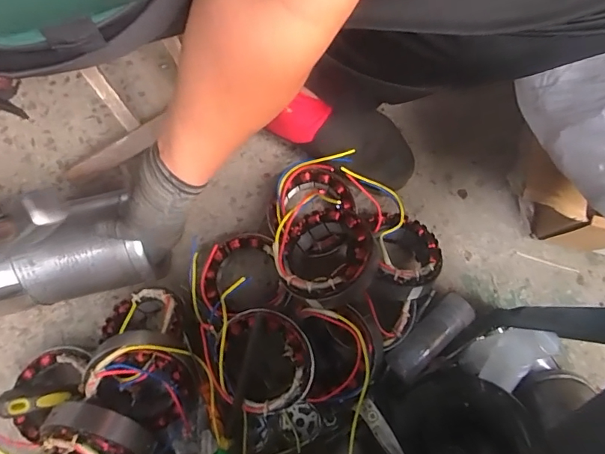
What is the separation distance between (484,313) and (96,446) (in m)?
0.472

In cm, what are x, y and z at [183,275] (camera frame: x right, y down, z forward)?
(-16.2, 6.6, 61.4)

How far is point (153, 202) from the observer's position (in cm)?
45.1

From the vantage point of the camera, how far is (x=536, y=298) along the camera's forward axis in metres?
0.583

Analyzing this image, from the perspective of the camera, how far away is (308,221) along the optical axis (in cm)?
53.9

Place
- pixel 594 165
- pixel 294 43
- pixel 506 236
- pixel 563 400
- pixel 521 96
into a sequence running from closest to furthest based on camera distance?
pixel 294 43, pixel 594 165, pixel 521 96, pixel 563 400, pixel 506 236

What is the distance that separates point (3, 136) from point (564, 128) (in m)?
0.715

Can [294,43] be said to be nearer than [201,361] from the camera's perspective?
Yes

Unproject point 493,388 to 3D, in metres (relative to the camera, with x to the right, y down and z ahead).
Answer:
(0.206, 0.174, 0.471)

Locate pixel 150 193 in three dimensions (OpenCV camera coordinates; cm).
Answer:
(-15.1, -3.3, 45.1)

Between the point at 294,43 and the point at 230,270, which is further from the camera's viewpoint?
the point at 230,270

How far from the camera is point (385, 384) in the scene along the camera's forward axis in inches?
21.79

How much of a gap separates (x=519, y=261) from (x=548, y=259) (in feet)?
0.128

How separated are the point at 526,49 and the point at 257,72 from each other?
0.177 meters

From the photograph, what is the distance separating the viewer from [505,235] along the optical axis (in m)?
0.598

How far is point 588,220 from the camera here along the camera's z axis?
48.0cm

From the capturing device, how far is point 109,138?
648mm

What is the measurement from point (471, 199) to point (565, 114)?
0.769ft

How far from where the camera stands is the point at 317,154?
0.589 m

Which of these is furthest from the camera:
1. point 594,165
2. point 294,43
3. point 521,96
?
point 521,96

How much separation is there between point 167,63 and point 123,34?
37.9 centimetres

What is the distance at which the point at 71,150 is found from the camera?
64.9 cm

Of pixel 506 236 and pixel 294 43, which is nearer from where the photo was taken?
pixel 294 43
